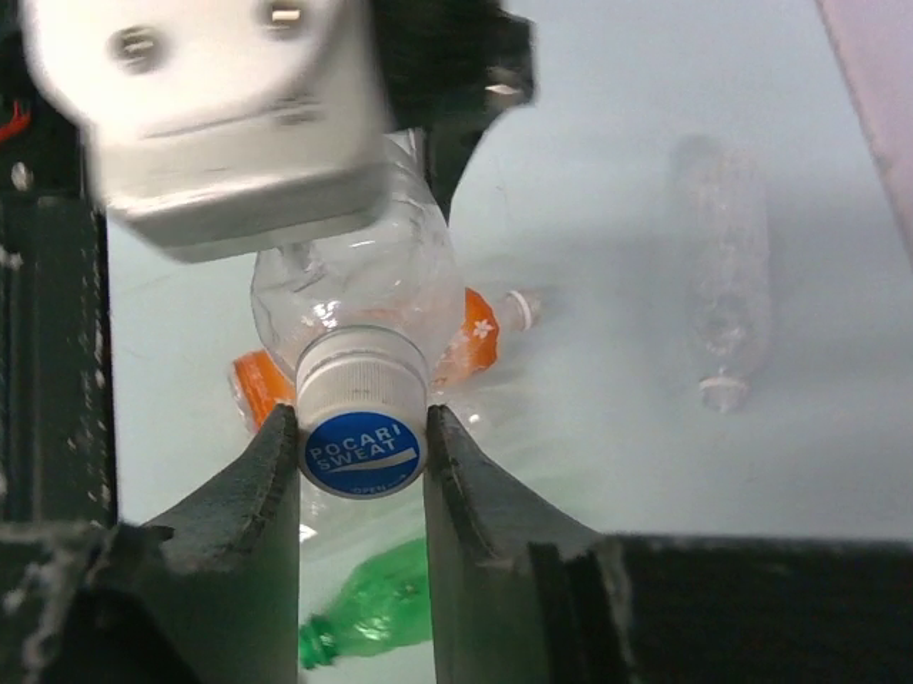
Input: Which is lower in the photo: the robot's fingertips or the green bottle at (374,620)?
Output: the green bottle at (374,620)
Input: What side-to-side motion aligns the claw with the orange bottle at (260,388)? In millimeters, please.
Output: left 64 mm
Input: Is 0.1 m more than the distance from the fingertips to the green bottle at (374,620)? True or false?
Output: false
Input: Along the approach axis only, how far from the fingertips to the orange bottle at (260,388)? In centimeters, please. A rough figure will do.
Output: 13 cm
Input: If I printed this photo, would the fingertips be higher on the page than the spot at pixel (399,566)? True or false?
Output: true
